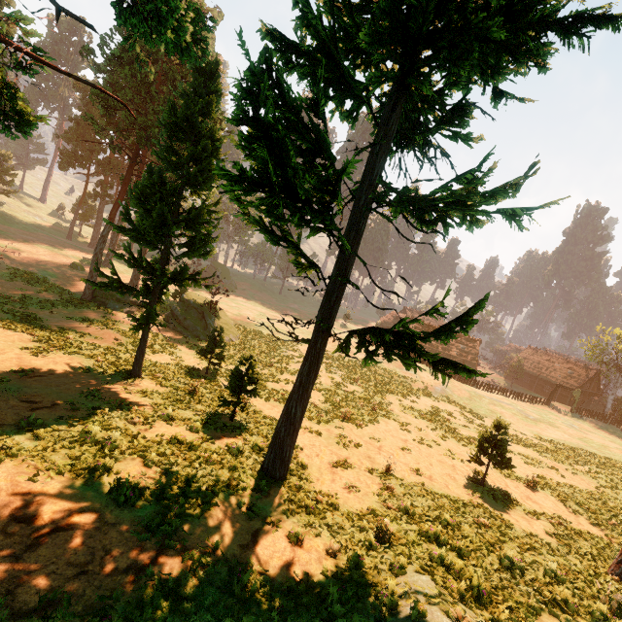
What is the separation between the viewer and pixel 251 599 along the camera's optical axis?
670 cm

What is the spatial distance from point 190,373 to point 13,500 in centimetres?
1365

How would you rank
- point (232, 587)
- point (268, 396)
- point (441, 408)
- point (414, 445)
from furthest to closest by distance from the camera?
point (441, 408) > point (268, 396) > point (414, 445) > point (232, 587)

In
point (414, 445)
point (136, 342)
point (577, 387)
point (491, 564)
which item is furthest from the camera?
point (577, 387)

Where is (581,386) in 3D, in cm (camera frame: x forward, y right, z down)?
(5409, 4708, 1310)

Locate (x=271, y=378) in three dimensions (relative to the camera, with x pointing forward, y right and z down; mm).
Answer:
(25172, -3186, 5467)

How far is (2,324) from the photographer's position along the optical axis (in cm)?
1672

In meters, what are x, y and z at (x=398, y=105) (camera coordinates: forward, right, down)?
(10.30, 2.91, -6.81)

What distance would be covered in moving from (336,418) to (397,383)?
55.2ft

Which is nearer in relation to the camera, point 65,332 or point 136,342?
point 65,332

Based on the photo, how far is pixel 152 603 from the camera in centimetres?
593

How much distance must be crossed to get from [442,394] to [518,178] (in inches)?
1234

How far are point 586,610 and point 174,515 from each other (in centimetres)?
1162

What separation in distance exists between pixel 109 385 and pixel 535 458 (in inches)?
1113

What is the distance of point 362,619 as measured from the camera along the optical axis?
6.87m

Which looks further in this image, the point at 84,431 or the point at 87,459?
the point at 84,431

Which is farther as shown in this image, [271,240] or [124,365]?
[124,365]

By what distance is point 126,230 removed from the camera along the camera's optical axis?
14.4m

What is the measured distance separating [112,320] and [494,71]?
2942cm

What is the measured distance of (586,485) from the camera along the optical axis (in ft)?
65.9

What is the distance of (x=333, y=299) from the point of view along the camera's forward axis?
10820 mm

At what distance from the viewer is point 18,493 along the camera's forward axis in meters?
7.21

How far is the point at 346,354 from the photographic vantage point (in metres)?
9.62
